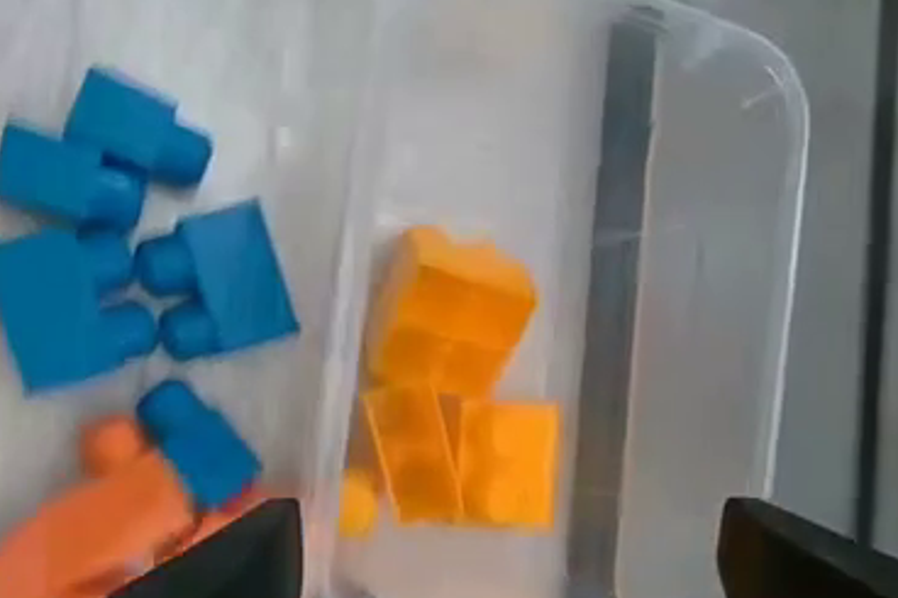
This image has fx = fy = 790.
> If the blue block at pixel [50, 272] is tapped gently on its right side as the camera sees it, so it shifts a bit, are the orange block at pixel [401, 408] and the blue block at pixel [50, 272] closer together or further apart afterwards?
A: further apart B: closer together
A
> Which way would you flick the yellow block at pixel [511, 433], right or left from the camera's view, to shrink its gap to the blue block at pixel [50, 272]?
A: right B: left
B
